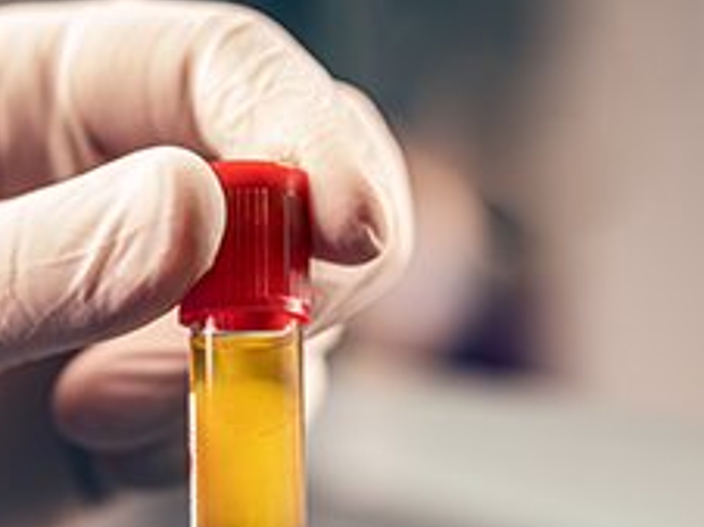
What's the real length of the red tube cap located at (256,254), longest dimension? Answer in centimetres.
1.9 centimetres.

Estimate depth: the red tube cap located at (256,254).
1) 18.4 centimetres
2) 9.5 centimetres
1

